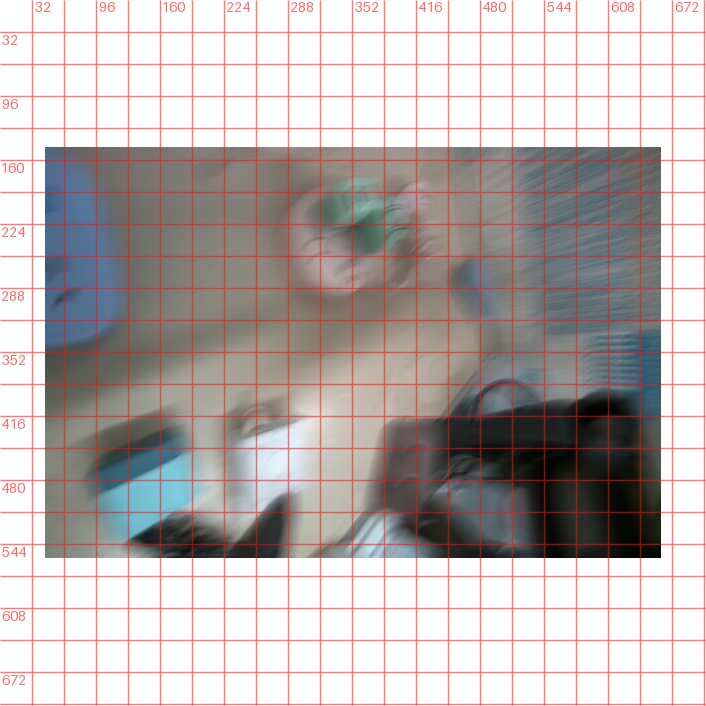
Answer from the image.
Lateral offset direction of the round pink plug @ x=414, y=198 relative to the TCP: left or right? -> The side of the gripper that the round pink plug @ x=414, y=198 is on is the right.
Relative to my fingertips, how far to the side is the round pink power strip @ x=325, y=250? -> Laterally, the round pink power strip @ x=325, y=250 lies away from the gripper tips by 3.6 centimetres to the left.
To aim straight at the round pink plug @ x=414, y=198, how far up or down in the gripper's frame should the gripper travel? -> For the arm to point straight at the round pink plug @ x=414, y=198, its up/down shift in the gripper's own frame is 11.9 centimetres up.
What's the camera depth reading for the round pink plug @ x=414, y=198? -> The estimated depth of the round pink plug @ x=414, y=198 from the camera is 35.4 centimetres.
